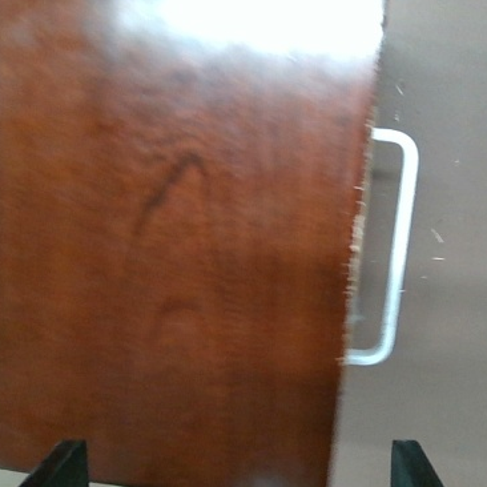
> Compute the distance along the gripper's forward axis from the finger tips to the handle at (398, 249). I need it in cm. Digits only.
21.2
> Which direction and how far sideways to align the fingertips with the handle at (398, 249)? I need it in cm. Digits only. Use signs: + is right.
10.1
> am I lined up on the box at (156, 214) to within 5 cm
No.
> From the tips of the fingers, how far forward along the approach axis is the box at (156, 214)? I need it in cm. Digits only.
15.1
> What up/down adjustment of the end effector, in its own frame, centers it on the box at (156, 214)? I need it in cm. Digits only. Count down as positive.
-7.6
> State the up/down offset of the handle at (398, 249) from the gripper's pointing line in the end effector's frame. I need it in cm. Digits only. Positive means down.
-5.1
